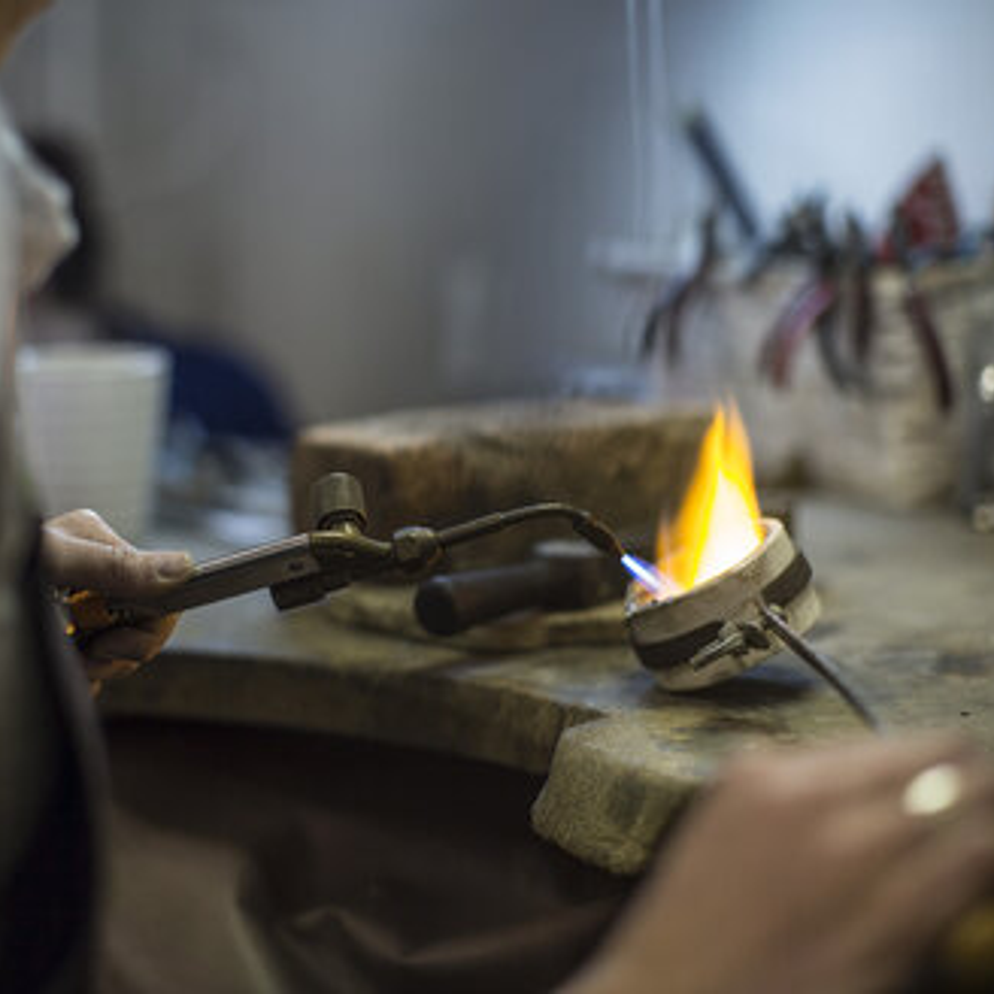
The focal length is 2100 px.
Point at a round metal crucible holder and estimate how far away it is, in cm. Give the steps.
Pixel: (725, 616)
Edge pixels: (643, 665), (810, 568)
Span in pixels = sqrt((810 - 643)**2 + (665 - 568)**2) = 193 px
Real span ~ 7.4 cm
Depth = focal length * real span / span in pixels = 2100 * 7.4 / 193 = 80.5 cm
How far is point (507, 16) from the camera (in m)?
1.60
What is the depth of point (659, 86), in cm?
142.3
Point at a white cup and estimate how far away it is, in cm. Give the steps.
Pixel: (95, 428)
Edge pixels: (80, 343), (128, 540)
Span in pixels = sqrt((128 - 80)**2 + (540 - 343)**2) = 203 px
Real span ~ 11.5 cm
Depth = focal length * real span / span in pixels = 2100 * 11.5 / 203 = 119.0 cm
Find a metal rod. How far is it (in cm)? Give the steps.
Pixel: (819, 665)
Edge pixels: (759, 598), (883, 728)
Span in pixels = sqrt((883 - 759)**2 + (728 - 598)**2) = 180 px
Real span ~ 6.2 cm
Depth = focal length * real span / span in pixels = 2100 * 6.2 / 180 = 72.3 cm
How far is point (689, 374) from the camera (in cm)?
136.8
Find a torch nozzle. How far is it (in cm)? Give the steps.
Pixel: (534, 513)
Edge pixels: (440, 531), (622, 543)
Span in pixels = sqrt((622 - 440)**2 + (543 - 531)**2) = 182 px
Real span ~ 7.1 cm
Depth = focal length * real span / span in pixels = 2100 * 7.1 / 182 = 81.9 cm
